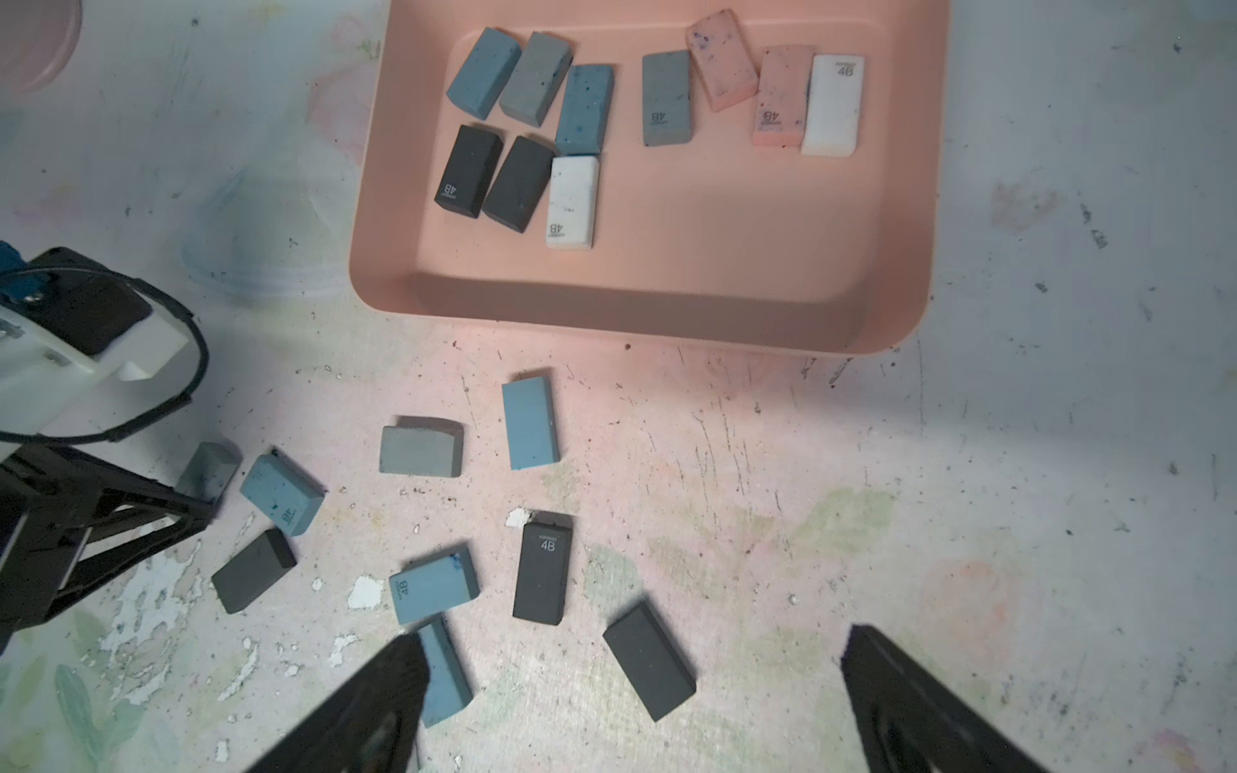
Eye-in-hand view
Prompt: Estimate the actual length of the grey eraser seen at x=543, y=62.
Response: Estimated 5 cm.

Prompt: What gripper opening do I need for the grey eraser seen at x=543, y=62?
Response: Best guess: 3 cm.

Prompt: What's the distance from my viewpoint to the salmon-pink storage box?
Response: Somewhere near 23 cm.

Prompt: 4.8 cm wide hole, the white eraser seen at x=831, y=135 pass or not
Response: yes

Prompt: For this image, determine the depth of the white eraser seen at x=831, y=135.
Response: Around 22 cm.

